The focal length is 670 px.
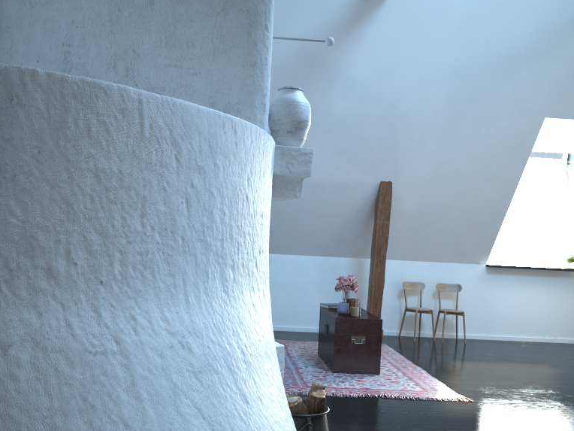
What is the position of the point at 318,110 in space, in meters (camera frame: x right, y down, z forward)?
(0.33, -1.10, 7.04)

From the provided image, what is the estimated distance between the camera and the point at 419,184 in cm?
772

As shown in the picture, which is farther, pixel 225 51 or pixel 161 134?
pixel 225 51

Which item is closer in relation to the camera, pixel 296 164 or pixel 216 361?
pixel 216 361

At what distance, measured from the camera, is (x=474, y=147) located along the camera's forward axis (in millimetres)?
7426

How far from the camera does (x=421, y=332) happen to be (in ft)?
27.8

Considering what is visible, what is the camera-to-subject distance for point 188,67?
291 cm

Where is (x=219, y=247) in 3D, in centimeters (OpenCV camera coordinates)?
(-23, 10, 220)

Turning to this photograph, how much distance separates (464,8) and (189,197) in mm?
5153

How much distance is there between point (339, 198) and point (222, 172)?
18.6 feet

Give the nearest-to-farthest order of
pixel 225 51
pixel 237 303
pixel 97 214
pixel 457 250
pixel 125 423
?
pixel 125 423, pixel 97 214, pixel 237 303, pixel 225 51, pixel 457 250

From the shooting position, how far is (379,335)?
19.5ft

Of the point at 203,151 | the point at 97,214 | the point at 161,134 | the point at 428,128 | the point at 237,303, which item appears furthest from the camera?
the point at 428,128

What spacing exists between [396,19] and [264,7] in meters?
3.79

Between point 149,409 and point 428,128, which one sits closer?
point 149,409

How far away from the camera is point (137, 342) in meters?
1.81

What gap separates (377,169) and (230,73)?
15.8ft

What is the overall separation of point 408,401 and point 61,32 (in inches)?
142

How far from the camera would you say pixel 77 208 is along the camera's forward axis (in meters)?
1.76

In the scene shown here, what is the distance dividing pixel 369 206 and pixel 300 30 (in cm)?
235

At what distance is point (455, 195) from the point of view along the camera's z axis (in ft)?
25.7

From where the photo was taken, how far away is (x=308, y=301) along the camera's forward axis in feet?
27.3

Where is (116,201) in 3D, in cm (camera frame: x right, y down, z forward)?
(-48, -4, 184)
